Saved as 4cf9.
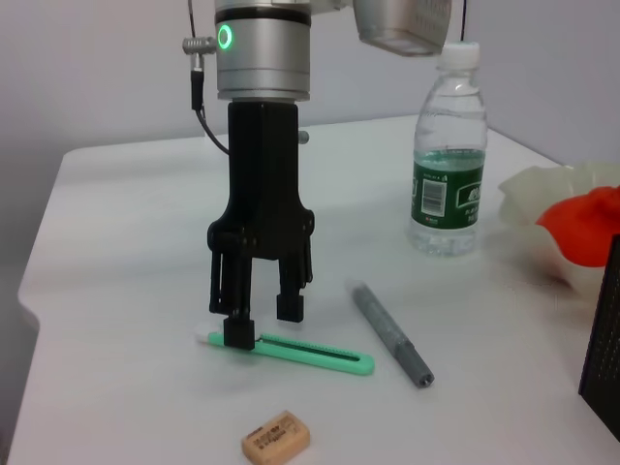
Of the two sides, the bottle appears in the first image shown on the right.
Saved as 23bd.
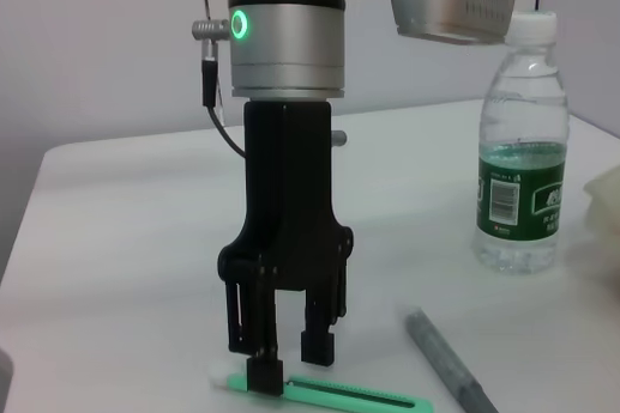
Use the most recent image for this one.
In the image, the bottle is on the right.
